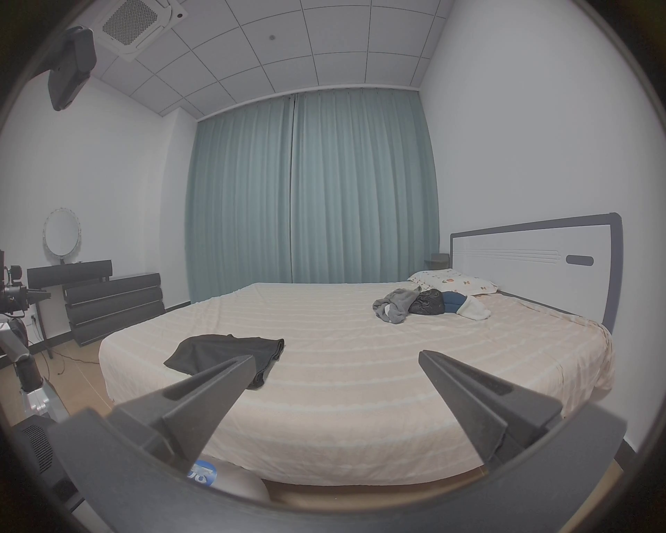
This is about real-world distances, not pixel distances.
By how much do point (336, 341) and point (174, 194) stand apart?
9.150 feet

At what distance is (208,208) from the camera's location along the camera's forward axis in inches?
81.07

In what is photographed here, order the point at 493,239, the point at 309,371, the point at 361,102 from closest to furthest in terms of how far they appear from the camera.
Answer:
the point at 309,371, the point at 493,239, the point at 361,102

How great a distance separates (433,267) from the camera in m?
1.825

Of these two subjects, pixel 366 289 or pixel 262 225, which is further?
pixel 262 225

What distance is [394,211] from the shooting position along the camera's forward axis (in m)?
1.869

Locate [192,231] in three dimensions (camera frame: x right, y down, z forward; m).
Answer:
(-1.965, -0.485, 2.113)

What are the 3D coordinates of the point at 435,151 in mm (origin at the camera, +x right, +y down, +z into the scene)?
(1183, -1315, 1681)

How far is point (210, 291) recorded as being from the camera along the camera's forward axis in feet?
7.108

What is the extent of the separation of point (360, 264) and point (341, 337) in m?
1.403

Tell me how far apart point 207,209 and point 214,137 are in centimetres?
111.0

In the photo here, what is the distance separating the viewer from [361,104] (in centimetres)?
177.5

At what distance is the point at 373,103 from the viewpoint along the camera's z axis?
175.8cm

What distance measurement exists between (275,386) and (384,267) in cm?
175.5

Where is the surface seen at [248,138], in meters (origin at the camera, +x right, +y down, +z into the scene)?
(-1.101, -1.677, 1.927)

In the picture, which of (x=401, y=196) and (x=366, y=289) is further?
(x=401, y=196)

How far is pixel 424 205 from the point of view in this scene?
6.028 feet

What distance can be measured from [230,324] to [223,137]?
2.658 metres

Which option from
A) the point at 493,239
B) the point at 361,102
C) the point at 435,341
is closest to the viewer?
the point at 435,341

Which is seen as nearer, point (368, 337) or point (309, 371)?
point (309, 371)

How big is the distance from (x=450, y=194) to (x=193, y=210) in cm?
318.7

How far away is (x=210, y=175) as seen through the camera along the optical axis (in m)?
2.019

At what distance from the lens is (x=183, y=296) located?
2079 millimetres
